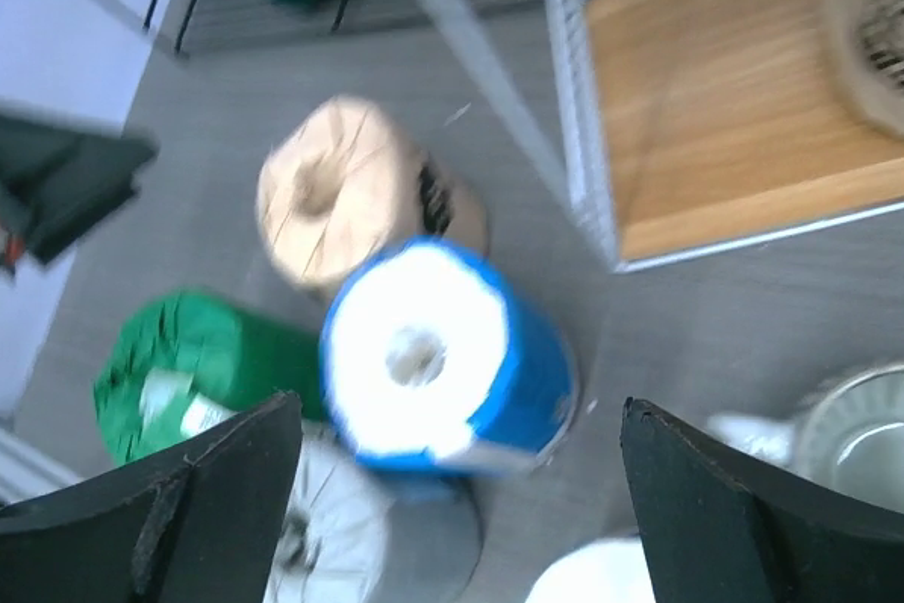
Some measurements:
### Scanning the photo from its right edge to its left, does the centre come after or before the ribbed grey-white mug located at (x=874, y=435)?
A) before B) after
B)

### Suppose a gust pushed the blue-wrapped roll located at (x=435, y=368) leftward in the camera's view. Would that bring it nearer to the ribbed grey-white mug located at (x=874, y=435) side to side?
A) yes B) no
B)

